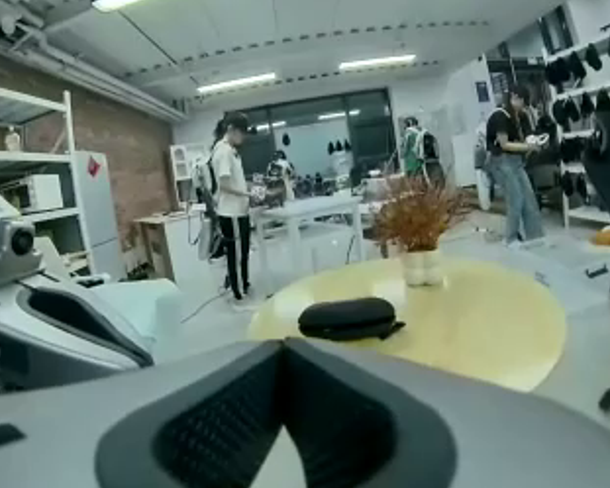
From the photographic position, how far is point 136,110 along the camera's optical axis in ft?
13.041

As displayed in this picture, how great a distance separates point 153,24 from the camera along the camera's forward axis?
7.782ft

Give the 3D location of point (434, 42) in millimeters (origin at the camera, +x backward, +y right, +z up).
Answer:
(-3579, 1997, 2911)

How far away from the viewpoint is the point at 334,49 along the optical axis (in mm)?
3561

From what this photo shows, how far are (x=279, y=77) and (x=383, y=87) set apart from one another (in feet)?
5.591

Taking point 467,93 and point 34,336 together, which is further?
point 467,93

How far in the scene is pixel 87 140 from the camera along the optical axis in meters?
2.839

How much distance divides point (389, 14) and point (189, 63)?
111.09 inches

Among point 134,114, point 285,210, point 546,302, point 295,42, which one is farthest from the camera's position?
point 134,114

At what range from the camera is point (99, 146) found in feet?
10.132

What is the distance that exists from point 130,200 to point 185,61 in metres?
2.171

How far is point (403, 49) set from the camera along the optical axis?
3789mm

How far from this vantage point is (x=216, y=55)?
11.309 ft

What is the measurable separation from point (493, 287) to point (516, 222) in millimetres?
2689

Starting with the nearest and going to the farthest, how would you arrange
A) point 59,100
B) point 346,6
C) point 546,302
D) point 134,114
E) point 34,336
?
point 34,336
point 546,302
point 59,100
point 346,6
point 134,114

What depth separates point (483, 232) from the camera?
3.266m

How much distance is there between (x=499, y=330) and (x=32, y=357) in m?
0.553

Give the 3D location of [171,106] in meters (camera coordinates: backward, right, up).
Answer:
(-4.349, -2.272, 2.292)

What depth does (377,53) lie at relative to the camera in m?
3.795

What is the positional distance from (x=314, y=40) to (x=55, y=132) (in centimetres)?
343.2

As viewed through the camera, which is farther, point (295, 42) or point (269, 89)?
point (269, 89)

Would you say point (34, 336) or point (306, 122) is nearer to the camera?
point (34, 336)

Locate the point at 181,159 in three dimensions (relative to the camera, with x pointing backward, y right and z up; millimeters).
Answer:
(-4568, -2088, 1387)
